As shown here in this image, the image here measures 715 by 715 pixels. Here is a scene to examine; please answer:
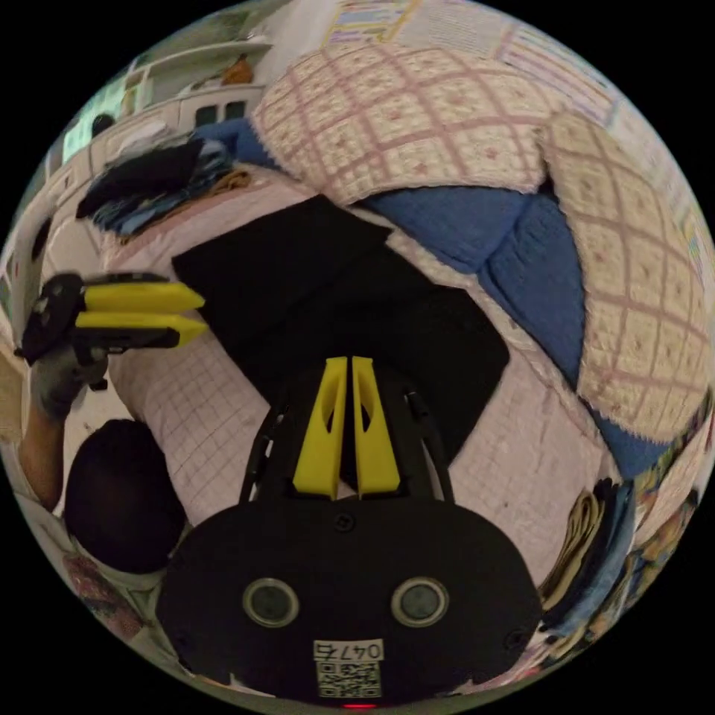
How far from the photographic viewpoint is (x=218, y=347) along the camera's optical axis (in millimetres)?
263

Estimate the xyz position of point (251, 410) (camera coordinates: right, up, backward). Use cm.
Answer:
(-13.5, -6.0, -24.2)

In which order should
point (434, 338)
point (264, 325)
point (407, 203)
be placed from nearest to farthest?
point (264, 325), point (434, 338), point (407, 203)

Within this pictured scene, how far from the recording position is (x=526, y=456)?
0.289m

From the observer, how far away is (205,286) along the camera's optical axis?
0.287 metres

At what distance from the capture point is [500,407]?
320mm

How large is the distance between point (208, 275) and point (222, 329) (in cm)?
12.8

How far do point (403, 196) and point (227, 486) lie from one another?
63.9 centimetres

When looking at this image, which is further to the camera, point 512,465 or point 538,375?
point 538,375

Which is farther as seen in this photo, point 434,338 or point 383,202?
point 383,202

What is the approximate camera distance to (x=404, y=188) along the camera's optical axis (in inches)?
15.13

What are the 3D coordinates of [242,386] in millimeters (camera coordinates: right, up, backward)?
(-152, -31, -251)

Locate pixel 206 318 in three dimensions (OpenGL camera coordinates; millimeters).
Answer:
(-231, 67, -267)

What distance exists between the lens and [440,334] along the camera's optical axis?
0.346m

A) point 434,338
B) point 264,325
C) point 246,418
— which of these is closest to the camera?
point 246,418

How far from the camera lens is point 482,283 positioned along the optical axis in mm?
480

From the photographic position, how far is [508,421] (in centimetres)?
31.1

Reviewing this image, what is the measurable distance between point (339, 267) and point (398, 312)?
0.454 feet

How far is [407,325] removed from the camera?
0.338 meters

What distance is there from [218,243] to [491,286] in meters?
0.645

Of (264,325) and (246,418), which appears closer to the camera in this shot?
(246,418)

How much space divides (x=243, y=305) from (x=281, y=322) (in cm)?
7.0

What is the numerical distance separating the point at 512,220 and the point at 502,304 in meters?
0.213
